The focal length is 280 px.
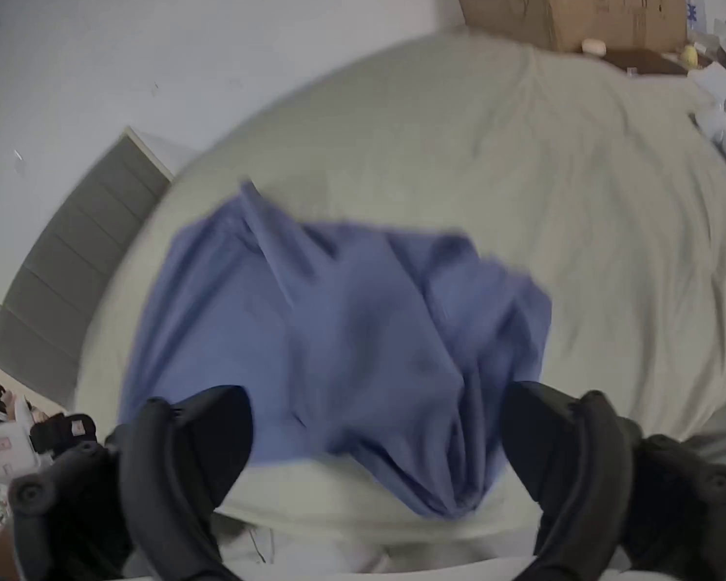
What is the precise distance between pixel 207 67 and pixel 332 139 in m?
0.91

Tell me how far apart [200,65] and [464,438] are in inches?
53.51

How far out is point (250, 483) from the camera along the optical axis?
19.4 centimetres

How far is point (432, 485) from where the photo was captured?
13.0 cm

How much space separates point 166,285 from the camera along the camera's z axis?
42.1cm

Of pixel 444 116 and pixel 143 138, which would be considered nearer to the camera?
pixel 444 116

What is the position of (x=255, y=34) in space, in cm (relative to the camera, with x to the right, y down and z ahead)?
(-42.1, -94.1, 68.1)

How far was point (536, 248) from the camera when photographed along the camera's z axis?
7.48 inches

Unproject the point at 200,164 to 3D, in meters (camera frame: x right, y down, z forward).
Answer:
(-0.641, -0.478, 0.890)

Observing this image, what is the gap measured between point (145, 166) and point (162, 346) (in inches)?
46.99

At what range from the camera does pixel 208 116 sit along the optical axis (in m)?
0.94

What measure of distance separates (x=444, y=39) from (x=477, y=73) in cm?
43.8

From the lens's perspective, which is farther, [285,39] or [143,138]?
[143,138]

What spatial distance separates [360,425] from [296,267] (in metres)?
0.14

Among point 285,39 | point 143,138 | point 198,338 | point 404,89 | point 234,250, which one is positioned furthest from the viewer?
point 143,138

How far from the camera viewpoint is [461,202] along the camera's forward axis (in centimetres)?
24.4

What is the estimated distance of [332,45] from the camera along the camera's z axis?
75.7 centimetres

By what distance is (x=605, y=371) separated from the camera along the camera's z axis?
12.8cm

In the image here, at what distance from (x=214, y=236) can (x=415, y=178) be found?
13.40 inches

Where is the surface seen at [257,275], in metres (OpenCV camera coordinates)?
(-0.124, -0.016, 0.312)

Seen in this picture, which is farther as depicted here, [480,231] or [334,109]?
[334,109]

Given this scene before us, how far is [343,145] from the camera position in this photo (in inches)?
15.78

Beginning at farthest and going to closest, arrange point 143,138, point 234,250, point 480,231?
point 143,138 > point 234,250 > point 480,231
